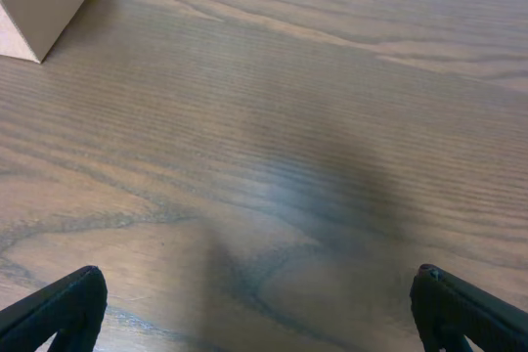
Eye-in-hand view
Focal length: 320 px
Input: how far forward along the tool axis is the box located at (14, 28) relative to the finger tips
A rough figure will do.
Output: approx. 16 cm
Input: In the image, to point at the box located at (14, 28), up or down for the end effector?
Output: up
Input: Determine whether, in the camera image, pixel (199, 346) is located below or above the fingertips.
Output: below
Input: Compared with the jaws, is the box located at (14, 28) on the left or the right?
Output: left
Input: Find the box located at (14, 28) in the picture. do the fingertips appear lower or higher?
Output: lower
